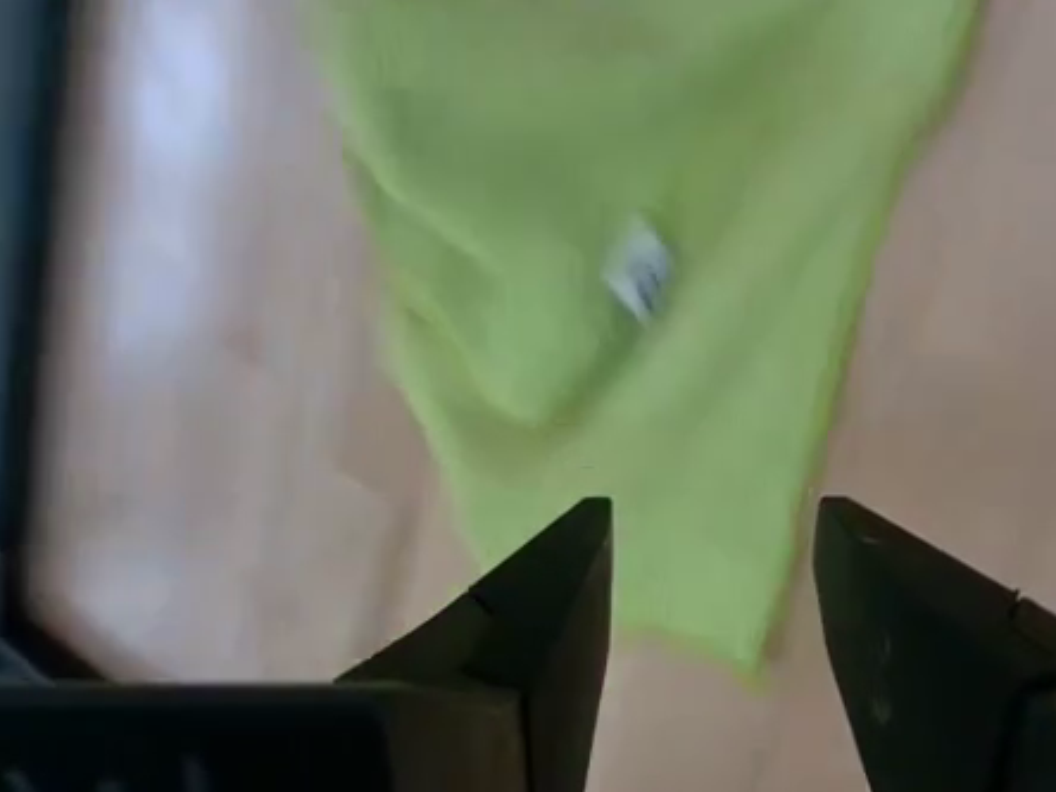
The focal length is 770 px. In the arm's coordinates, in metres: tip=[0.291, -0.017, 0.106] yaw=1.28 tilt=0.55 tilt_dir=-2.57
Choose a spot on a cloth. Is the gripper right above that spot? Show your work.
Cloth: at (655, 132)
Where the gripper would land: (856, 478)
Offset right in the picture ~ -0.049 m
Offset up in the picture ~ 0.095 m
Picture right, in the arm's axes = (cos(yaw), sin(yaw)) = (cos(1.28), sin(1.28)) = (0.287, 0.958)
Picture up, in the arm's axes = (-sin(yaw), cos(yaw)) = (-0.958, 0.287)
Move = offset right * picture right + offset up * picture up = -0.049 * (0.287, 0.958) + 0.095 * (-0.958, 0.287) = (-0.105, -0.020) m
Target = tip + move = (0.291, -0.017) + (-0.105, -0.020) = (0.186, -0.037) m
Distance to move = sqrt((-0.105)**2 + (-0.020)**2) = 0.107 m
Lined up (within 0.02 m)? 0.107 >= 0.02, so no
